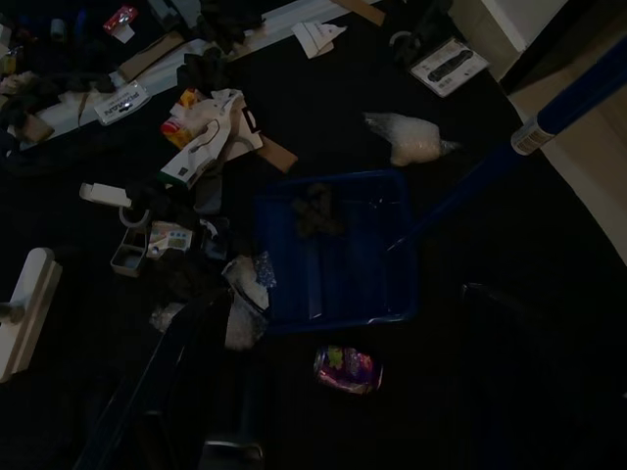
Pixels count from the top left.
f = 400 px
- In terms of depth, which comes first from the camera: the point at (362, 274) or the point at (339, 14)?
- The point at (362, 274).
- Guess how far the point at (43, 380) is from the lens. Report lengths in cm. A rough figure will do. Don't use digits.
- Fifty-two centimetres.
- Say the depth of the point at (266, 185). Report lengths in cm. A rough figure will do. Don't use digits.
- Fifty-eight centimetres.
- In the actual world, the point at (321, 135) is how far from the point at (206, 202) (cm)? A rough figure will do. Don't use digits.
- Twenty centimetres.
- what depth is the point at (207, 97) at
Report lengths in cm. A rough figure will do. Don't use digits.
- Fifty-eight centimetres.
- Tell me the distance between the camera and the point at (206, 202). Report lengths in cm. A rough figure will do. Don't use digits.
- Fifty-six centimetres.
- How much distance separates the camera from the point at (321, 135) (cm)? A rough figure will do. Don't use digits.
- Sixty centimetres.
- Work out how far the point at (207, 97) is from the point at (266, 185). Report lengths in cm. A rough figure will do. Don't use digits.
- Sixteen centimetres.
